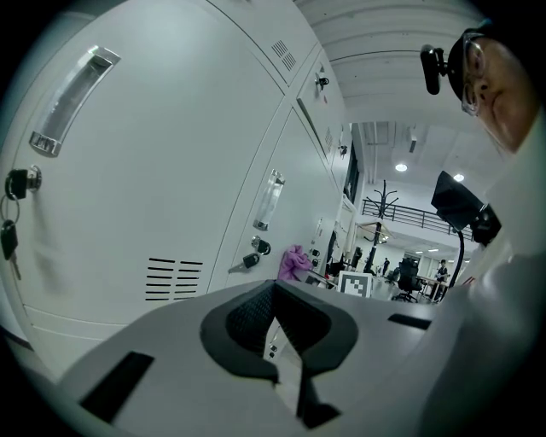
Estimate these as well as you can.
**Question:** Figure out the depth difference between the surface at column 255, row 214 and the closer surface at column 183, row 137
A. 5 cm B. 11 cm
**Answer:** B.

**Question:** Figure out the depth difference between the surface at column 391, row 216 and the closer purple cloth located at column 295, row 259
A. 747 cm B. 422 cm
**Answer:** B.

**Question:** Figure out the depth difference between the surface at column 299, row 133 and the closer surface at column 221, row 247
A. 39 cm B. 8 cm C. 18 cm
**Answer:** B.

